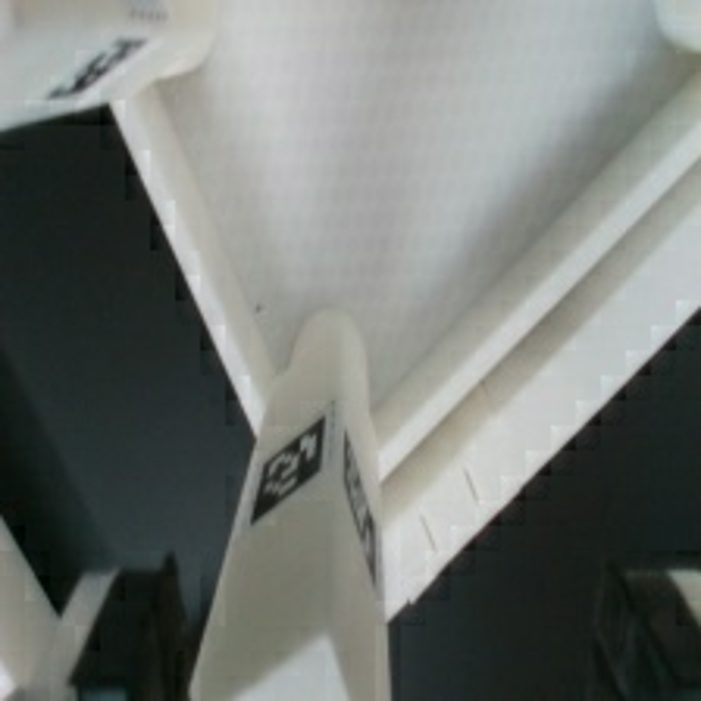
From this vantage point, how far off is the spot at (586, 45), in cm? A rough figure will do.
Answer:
Depth: 19cm.
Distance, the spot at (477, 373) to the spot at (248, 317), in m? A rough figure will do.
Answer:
Estimated: 0.09m.
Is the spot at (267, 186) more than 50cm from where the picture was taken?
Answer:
No.
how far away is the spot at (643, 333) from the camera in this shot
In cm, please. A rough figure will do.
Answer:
Close to 18cm.
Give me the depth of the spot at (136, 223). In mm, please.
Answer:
I'd say 205mm.
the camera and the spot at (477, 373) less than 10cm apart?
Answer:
No.
